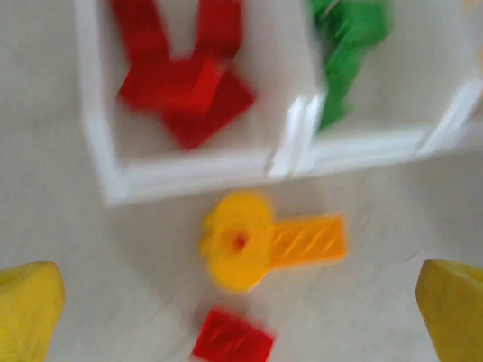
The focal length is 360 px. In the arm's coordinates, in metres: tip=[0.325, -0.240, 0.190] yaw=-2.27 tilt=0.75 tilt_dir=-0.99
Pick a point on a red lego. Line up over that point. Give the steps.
Red lego: at (220, 22)
Going straight down, the gripper lands at: (178, 254)
Error right in the image: about 0.020 m
Error up in the image: about 0.161 m
Image right, in the arm's axes = (cos(yaw), sin(yaw)) = (cos(-2.27), sin(-2.27)) = (-0.644, -0.765)
Image up, in the arm's axes = (-sin(yaw), cos(yaw)) = (0.765, -0.644)
Move = error right * image right + error up * image up = 0.020 * (-0.644, -0.765) + 0.161 * (0.765, -0.644) = (0.110, -0.119) m
Target = tip + move = (0.325, -0.240) + (0.110, -0.119) = (0.435, -0.359) m
Distance to move = sqrt(0.110^2 + (-0.119)^2) = 0.162 m
Already lined up (within 0.02 m)? 0.162 >= 0.02, so no
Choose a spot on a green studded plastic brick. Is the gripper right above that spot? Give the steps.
Green studded plastic brick: at (360, 22)
Going straight down, the gripper lands at: (178, 254)
Error right in the image: about 0.131 m
Error up in the image: about 0.173 m
Image right, in the arm's axes = (cos(yaw), sin(yaw)) = (cos(-2.27), sin(-2.27)) = (-0.644, -0.765)
Image up, in the arm's axes = (-sin(yaw), cos(yaw)) = (0.765, -0.644)
Move = error right * image right + error up * image up = 0.131 * (-0.644, -0.765) + 0.173 * (0.765, -0.644) = (0.048, -0.212) m
Target = tip + move = (0.325, -0.240) + (0.048, -0.212) = (0.373, -0.452) m
Distance to move = sqrt(0.048^2 + (-0.212)^2) = 0.217 m
Lined up (within 0.02 m)? 0.217 >= 0.02, so no
